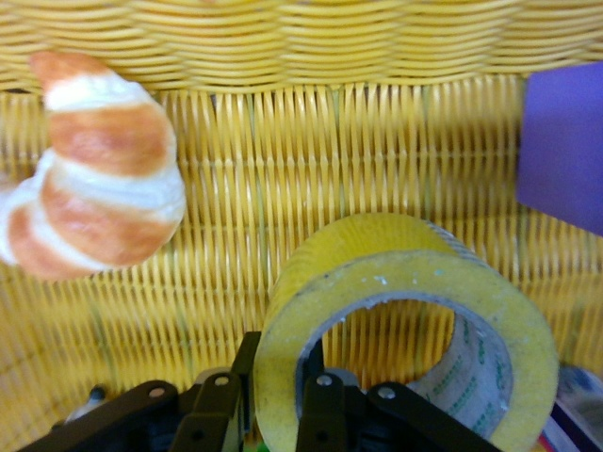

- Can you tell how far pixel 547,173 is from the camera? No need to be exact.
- 16 cm.
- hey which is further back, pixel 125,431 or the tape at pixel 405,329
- The tape at pixel 405,329.
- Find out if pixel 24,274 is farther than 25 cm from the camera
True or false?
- False.
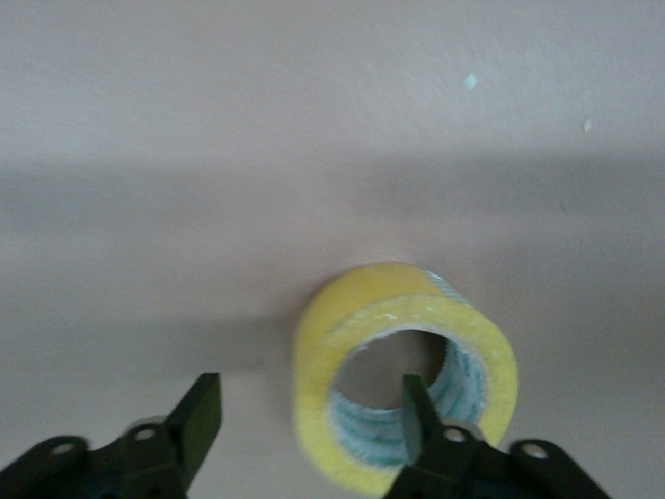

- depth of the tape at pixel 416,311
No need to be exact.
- 17 cm.
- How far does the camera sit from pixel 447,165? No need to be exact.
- 21 cm.
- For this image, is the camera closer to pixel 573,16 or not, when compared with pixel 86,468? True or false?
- False.
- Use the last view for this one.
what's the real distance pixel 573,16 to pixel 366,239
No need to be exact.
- 15 cm.
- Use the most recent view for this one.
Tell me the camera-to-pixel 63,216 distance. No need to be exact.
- 20 cm.
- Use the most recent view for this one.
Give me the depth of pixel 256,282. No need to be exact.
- 22 cm.
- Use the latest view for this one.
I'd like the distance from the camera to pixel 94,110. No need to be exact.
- 19 cm.
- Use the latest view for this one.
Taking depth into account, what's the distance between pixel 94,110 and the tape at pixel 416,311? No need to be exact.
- 17 cm.
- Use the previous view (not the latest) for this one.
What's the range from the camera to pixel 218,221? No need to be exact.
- 19 cm.
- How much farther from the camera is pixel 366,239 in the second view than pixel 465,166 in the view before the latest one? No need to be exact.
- 4 cm.
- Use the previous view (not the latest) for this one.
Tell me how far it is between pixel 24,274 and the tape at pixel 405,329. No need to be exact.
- 21 cm.
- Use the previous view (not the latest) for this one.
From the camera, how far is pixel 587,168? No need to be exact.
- 14 cm.
